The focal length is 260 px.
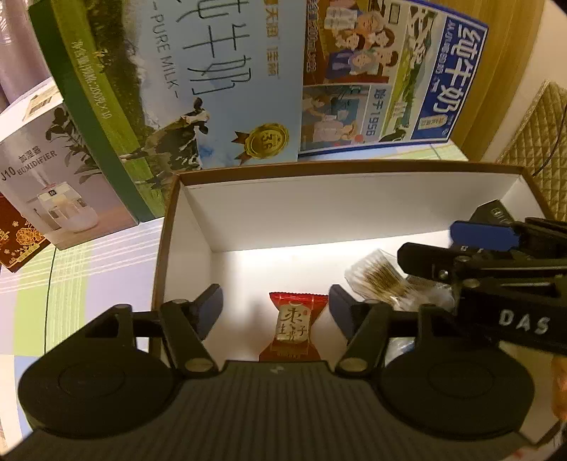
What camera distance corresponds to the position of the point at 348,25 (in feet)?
0.65

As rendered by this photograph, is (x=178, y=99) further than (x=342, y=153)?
No

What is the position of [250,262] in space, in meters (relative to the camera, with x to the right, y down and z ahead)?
(-0.027, 0.035, 0.261)

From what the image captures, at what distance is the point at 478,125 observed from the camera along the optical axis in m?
0.54

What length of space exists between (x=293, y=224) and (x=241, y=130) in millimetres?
99

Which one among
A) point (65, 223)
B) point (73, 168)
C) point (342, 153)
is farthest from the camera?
point (342, 153)

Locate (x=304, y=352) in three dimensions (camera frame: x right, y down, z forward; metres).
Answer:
(0.021, 0.097, 0.189)

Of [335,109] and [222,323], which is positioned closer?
[222,323]

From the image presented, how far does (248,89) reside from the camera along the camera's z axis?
0.20 metres

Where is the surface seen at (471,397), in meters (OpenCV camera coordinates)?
(0.045, 0.039, 0.039)

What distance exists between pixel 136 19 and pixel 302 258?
25.3 cm

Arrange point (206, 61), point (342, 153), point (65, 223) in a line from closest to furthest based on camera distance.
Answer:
point (206, 61) → point (65, 223) → point (342, 153)

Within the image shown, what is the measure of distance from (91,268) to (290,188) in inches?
9.83

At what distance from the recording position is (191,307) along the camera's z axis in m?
0.11

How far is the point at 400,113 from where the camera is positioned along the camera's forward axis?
305mm

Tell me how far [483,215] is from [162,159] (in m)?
0.31

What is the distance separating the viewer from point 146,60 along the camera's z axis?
0.14 metres

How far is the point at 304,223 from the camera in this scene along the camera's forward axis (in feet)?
0.77

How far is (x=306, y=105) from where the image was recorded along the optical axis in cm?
27.5

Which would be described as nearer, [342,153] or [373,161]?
[373,161]

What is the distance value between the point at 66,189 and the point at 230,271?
19.2cm

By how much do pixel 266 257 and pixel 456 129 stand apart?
0.60 metres

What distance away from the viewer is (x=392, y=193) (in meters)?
0.20
